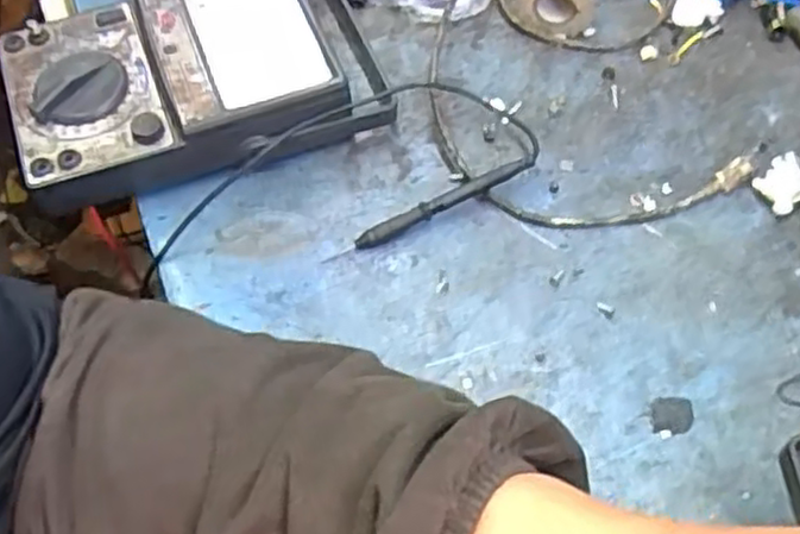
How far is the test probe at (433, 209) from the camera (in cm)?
43.0
